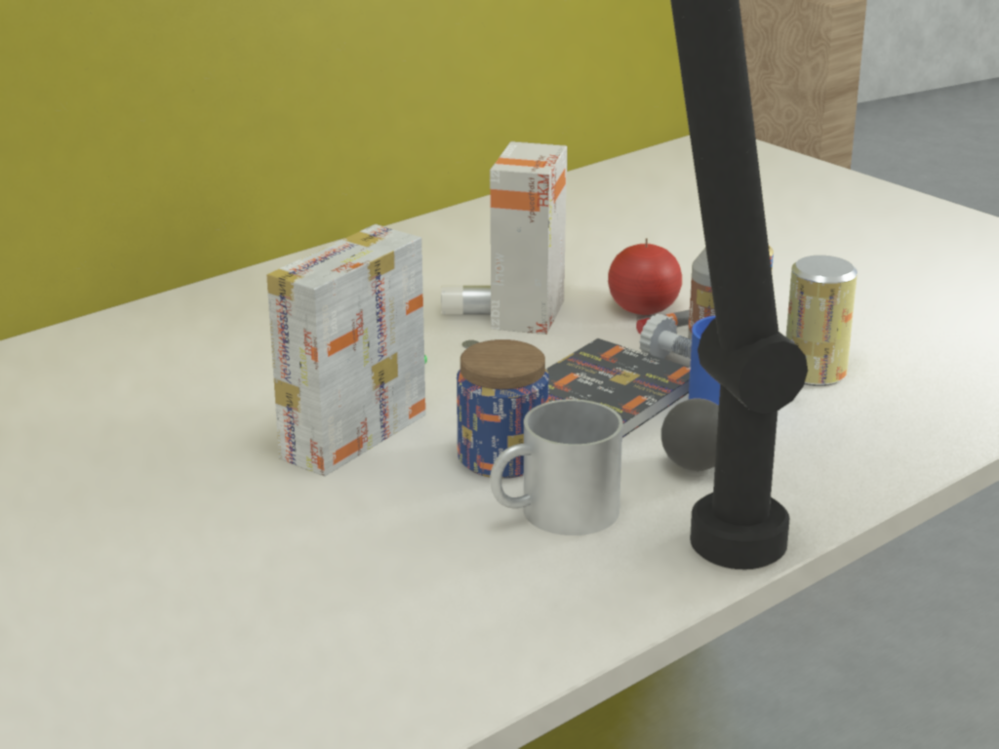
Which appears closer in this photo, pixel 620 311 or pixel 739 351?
pixel 739 351

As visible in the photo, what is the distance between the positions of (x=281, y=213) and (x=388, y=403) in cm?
48.6

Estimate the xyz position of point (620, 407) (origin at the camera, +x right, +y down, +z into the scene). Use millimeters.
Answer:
(119, 32, 1643)

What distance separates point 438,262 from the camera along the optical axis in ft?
6.609

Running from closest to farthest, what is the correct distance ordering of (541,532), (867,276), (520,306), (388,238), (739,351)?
(739,351) → (541,532) → (388,238) → (520,306) → (867,276)

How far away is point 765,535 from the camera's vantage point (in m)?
1.399

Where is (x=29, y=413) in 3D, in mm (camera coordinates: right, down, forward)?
(-468, 39, 1666)

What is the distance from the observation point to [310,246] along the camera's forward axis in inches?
80.90

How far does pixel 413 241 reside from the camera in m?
1.569

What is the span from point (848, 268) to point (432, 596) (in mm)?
586

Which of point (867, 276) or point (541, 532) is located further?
point (867, 276)

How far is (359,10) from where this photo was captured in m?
1.981

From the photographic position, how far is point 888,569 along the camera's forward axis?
277.3 centimetres

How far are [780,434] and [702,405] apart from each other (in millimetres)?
129

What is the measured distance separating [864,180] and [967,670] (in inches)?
30.80

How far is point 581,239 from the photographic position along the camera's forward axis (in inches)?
81.96

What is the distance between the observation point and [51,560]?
1427mm
